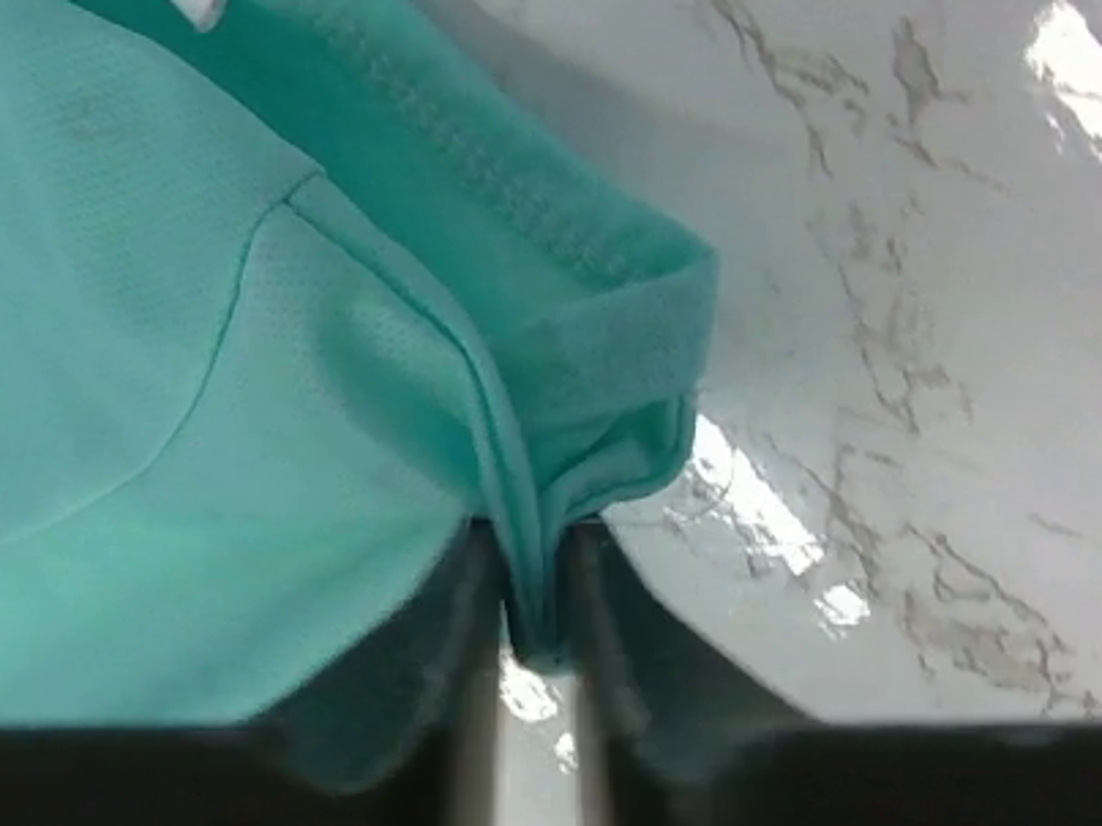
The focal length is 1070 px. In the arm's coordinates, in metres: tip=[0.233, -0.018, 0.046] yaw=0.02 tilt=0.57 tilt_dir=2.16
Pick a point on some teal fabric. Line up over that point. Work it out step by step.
Teal fabric: pixel (121, 339)
Going straight down, the gripper lands at: (534, 533)
Offset right in the image ≈ -0.079 m
Offset up in the image ≈ 0.015 m
Image right, in the arm's axes = (cos(yaw), sin(yaw)) = (cos(0.02), sin(0.02)) = (1.000, 0.020)
Image up, in the arm's axes = (-sin(yaw), cos(yaw)) = (-0.020, 1.000)
Move = offset right × image right + offset up × image up = -0.079 × (1.000, 0.020) + 0.015 × (-0.020, 1.000) = (-0.079, 0.013) m
Goal = tip + move = (0.233, -0.018) + (-0.079, 0.013) = (0.154, -0.005) m
Length of the move = √((-0.079)² + 0.013²) = 0.080 m
Lined up before the move (within 0.02 m)? 0.080 ≥ 0.02, so no
